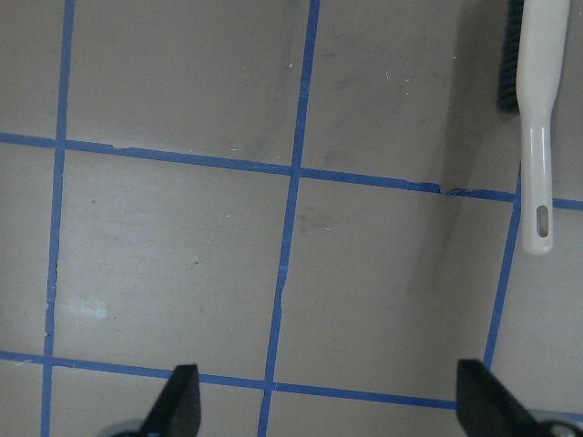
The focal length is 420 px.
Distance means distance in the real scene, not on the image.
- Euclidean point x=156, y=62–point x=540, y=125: 14.5 in
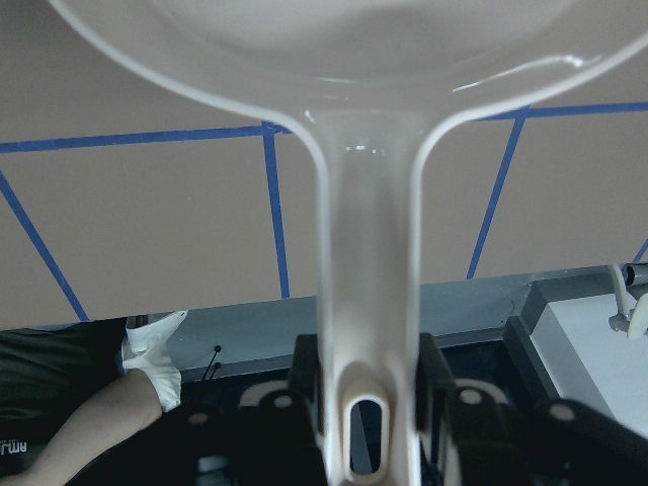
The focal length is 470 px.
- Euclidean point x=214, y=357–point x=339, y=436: 81.5 in
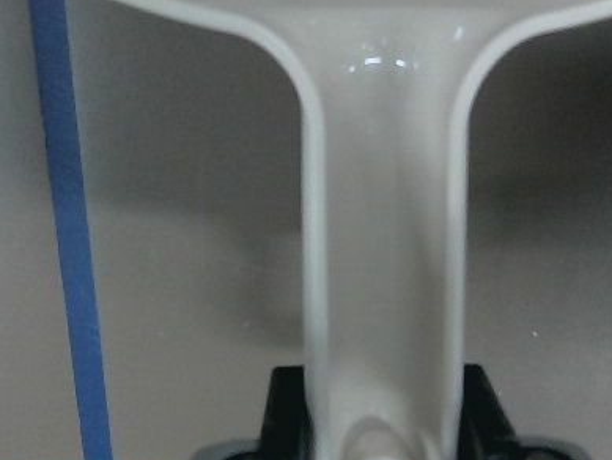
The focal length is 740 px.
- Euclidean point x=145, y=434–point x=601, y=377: 5.8 in
